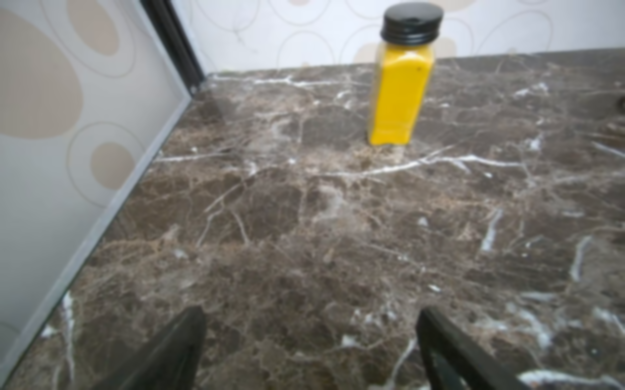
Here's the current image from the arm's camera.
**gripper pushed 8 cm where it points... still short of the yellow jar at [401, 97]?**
yes

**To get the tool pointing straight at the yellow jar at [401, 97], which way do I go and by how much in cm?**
right: 8.0 cm, then up: 7.3 cm

